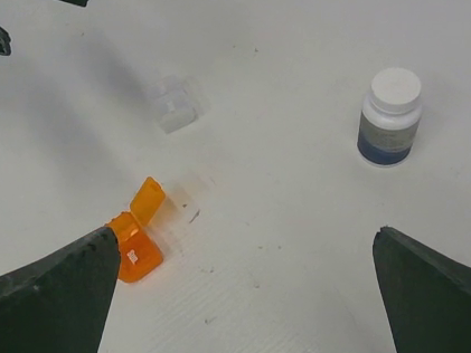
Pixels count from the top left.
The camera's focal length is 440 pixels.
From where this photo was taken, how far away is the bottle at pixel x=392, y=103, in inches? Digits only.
13.3

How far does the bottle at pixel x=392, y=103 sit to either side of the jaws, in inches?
right: 4.4

